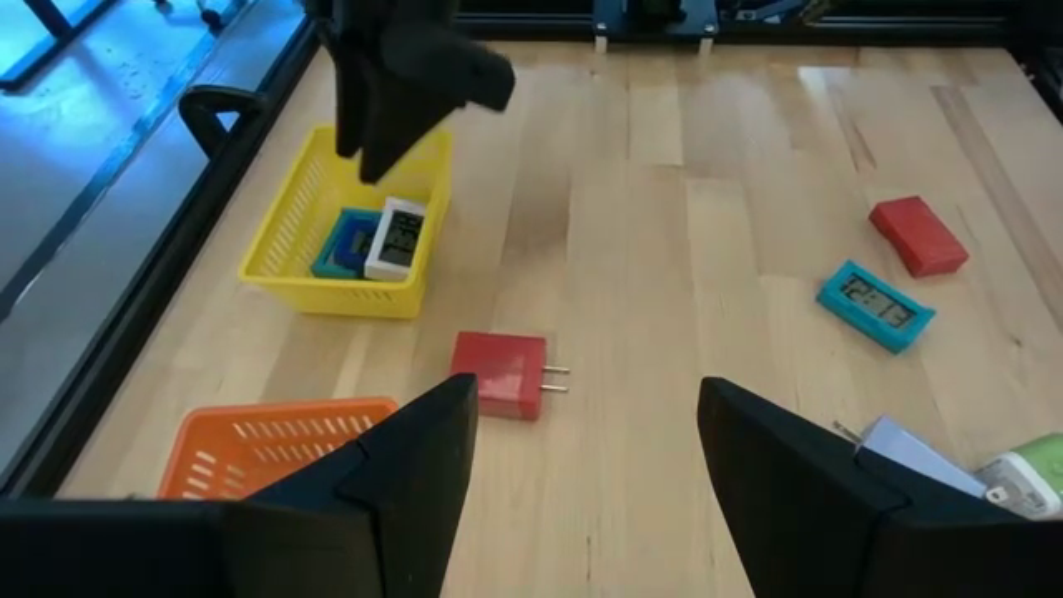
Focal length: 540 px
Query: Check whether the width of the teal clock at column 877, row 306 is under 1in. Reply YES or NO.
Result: NO
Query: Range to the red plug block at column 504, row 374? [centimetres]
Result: The red plug block at column 504, row 374 sits about 32.0cm away.
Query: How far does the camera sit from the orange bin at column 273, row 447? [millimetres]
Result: It's 301mm away.
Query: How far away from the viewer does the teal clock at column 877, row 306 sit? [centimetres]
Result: I'd estimate 35.0cm.
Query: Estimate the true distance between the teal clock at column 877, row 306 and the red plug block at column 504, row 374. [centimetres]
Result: Roughly 24.9cm in a straight line.
